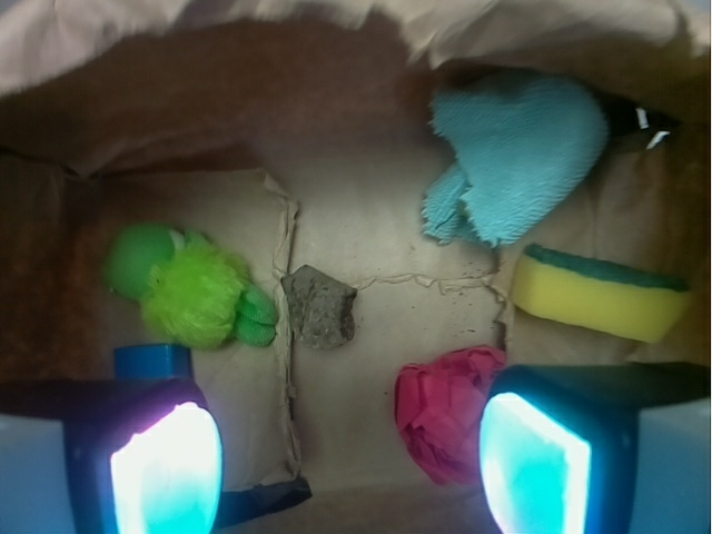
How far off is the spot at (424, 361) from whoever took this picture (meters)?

0.181 meters

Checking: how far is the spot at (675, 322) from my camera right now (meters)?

0.134 meters

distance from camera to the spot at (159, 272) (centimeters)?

14.6 centimeters

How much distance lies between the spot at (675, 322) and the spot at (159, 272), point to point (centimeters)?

20.8 centimeters

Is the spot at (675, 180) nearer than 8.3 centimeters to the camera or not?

no

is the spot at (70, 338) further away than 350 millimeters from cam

no

